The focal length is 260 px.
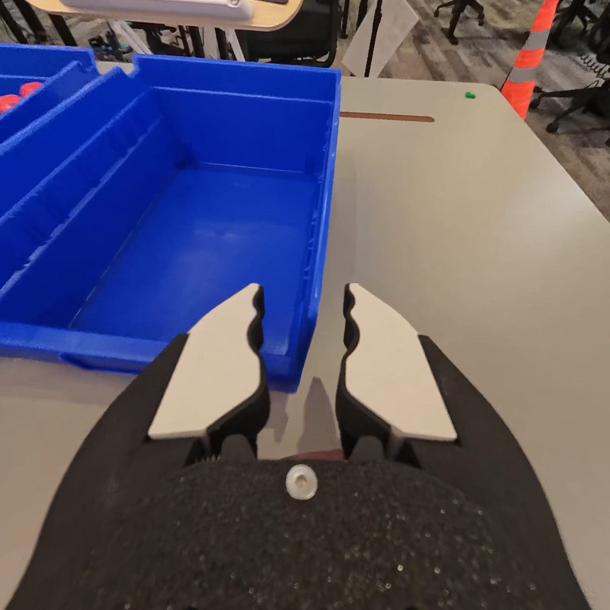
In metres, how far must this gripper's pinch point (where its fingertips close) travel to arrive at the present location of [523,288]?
0.232

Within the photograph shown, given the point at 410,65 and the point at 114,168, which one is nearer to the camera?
the point at 114,168

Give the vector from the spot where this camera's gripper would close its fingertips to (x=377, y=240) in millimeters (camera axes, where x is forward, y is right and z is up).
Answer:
(131, 78, 59)

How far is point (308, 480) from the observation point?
51 mm

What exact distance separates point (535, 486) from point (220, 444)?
69 millimetres

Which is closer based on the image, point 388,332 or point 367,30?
point 388,332

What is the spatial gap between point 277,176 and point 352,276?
176mm

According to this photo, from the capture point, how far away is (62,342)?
13.8cm

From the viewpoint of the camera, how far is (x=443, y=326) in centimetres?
22.1

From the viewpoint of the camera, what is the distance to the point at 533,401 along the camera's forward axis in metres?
0.190

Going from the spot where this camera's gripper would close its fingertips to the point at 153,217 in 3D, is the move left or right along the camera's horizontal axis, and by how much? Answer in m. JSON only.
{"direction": "left", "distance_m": 0.165}

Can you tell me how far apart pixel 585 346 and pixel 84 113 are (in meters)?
0.460

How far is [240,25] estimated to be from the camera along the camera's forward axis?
0.299 m

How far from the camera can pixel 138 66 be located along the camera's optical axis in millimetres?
257

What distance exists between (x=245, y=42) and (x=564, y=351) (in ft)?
5.947

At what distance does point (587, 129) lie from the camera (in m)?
1.940

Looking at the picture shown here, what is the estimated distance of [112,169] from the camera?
0.238 meters

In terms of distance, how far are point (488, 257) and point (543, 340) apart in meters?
0.093

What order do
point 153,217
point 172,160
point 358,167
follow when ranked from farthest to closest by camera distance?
point 358,167
point 172,160
point 153,217

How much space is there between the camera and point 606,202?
1.482 m

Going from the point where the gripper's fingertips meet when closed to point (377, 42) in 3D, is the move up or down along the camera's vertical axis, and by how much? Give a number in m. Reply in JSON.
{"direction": "up", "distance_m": 1.800}

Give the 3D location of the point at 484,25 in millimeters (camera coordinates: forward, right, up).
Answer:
(3395, 2375, 3706)

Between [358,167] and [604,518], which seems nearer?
[604,518]

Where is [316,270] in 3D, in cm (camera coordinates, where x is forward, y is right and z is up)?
(12.7, 0.6, 1.7)

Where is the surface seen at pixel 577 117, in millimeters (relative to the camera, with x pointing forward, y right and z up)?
(2043, 2178, 1498)

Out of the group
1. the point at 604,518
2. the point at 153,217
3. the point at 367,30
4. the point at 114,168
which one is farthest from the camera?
the point at 367,30

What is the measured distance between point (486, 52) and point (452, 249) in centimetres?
417.1
